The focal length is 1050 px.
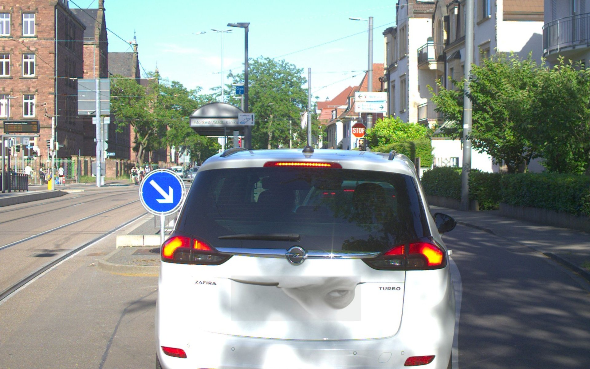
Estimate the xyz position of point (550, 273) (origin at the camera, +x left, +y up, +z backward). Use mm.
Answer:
(-3854, -1376, -15768)

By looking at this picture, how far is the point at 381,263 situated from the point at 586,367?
11.5 feet

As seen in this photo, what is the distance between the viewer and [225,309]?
19.3 ft

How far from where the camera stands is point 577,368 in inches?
329

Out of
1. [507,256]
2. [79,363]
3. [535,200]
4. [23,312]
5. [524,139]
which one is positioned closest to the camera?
[79,363]

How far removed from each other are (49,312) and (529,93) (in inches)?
866

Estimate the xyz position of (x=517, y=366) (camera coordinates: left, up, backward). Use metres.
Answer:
(-1.78, -1.46, -8.33)

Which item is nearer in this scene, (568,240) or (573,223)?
(568,240)

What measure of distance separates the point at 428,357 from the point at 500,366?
2798 mm

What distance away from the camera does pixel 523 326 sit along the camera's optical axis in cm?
1048

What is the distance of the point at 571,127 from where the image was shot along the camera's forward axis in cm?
2846

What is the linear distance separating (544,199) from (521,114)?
12.9 feet

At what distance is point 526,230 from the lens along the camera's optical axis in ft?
82.0

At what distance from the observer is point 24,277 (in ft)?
47.0

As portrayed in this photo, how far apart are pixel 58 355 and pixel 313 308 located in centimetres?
334

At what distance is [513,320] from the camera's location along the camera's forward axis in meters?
10.9

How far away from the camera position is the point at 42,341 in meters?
9.19

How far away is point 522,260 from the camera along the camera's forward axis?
18021mm

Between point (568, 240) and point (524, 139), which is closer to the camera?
point (568, 240)

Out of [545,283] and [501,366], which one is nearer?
[501,366]

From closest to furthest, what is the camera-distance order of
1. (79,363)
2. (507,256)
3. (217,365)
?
(217,365) < (79,363) < (507,256)

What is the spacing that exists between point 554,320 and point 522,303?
125 cm

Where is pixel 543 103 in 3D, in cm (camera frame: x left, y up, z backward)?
(-709, 216, -2981)
